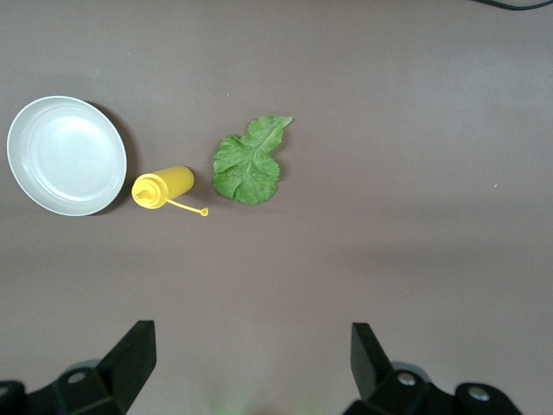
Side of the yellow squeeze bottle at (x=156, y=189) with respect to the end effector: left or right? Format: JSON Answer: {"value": "left"}
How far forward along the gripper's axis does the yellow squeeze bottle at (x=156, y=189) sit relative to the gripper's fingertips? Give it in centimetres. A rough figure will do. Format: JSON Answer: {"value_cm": 28}
